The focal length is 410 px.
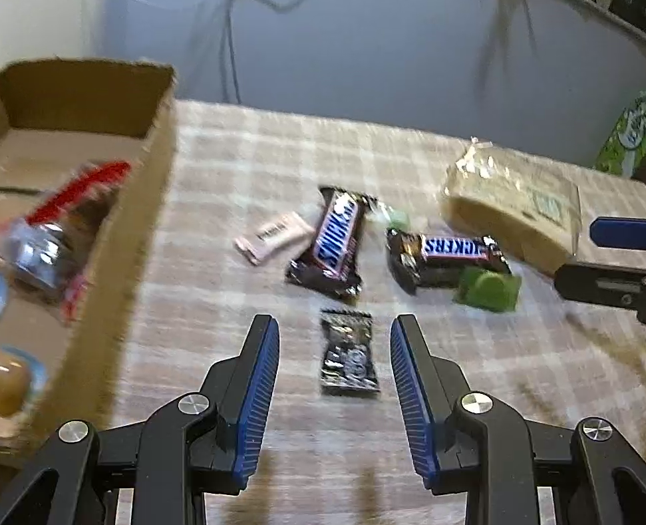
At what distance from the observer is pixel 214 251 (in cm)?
23.2

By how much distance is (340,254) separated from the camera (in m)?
0.229

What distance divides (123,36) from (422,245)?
688mm

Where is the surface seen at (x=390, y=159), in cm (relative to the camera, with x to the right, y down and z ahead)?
(5.6, -8.6, 33.3)

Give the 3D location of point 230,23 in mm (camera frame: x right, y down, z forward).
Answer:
(-166, -413, 617)

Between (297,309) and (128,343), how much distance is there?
0.091 metres

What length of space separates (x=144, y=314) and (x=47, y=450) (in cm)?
13.9

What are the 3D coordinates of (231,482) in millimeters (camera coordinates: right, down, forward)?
(-18, 43, 70)

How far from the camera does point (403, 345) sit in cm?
10.4

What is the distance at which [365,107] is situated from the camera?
759 mm

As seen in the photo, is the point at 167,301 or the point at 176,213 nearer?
the point at 167,301

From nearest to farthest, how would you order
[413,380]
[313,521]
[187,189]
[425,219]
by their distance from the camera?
[413,380], [313,521], [187,189], [425,219]

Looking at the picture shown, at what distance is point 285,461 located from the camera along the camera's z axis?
0.161 metres

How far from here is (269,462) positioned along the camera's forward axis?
6.26 inches

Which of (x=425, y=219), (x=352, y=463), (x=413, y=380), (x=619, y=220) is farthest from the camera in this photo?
(x=425, y=219)

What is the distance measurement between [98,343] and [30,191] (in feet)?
0.489

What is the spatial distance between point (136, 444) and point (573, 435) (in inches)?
3.47

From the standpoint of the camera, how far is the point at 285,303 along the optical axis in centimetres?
22.0

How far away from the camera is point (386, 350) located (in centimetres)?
21.2

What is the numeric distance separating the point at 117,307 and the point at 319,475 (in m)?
0.118

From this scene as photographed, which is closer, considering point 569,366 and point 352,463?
point 352,463

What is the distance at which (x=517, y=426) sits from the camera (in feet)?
0.228
